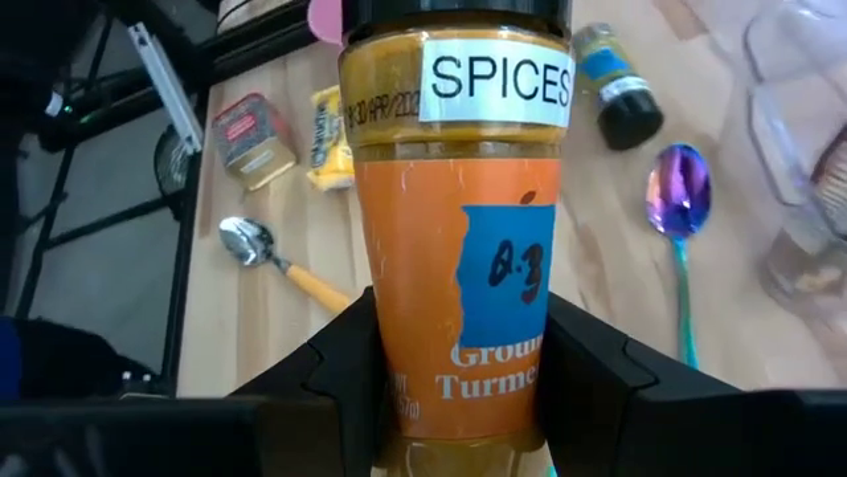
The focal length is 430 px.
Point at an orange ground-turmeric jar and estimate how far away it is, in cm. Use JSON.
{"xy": [455, 199], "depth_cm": 7.0}
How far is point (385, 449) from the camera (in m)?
0.09
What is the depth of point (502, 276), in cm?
7.3
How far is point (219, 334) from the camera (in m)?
0.40
